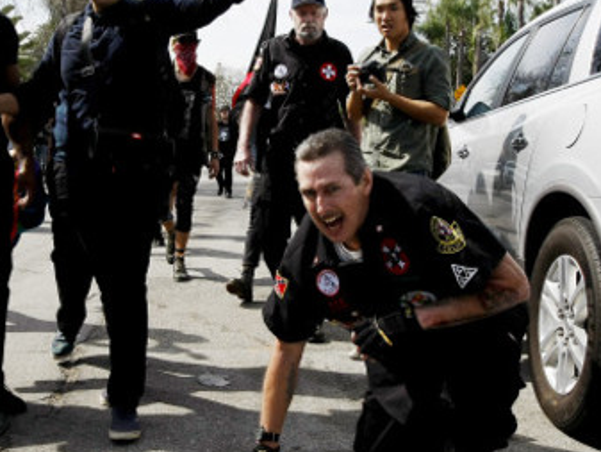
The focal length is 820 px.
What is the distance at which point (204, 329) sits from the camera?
194 inches

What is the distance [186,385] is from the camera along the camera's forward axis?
386cm

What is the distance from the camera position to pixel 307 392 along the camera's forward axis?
12.4 ft

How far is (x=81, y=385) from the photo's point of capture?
382 cm

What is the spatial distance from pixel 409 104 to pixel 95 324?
2.29 metres

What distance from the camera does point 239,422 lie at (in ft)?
11.1

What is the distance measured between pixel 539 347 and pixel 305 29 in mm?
2203

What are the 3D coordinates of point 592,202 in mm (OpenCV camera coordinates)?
(1006, -84, 2951)

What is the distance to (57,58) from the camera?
3.40 m

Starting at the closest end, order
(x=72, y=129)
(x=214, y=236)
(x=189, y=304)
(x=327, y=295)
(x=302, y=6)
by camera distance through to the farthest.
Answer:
(x=327, y=295) → (x=72, y=129) → (x=302, y=6) → (x=189, y=304) → (x=214, y=236)

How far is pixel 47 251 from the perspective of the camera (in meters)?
8.04

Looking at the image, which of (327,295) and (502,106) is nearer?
(327,295)

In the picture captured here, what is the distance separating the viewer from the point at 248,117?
4.88m

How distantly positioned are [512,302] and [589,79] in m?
1.18

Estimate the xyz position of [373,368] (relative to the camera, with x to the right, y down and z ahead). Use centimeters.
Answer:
(25, 50, 295)

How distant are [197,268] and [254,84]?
2.65m

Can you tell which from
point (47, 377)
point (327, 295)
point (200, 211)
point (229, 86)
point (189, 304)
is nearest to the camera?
point (327, 295)

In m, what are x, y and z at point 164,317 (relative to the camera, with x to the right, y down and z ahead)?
(-0.87, 0.58, 5.24)

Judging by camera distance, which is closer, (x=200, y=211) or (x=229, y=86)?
(x=200, y=211)

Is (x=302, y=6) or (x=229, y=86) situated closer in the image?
(x=302, y=6)

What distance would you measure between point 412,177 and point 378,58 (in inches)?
78.2

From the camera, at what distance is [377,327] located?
2.64 m

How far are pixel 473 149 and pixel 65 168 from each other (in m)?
2.29
